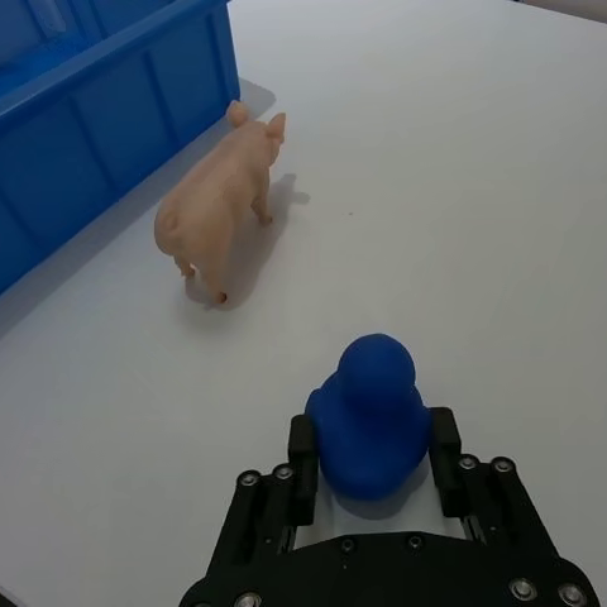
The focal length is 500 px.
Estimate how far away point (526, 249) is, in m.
0.25
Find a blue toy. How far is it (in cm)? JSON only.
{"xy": [367, 411], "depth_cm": 14.9}
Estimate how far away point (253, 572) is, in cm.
10.5
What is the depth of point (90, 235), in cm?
24.6
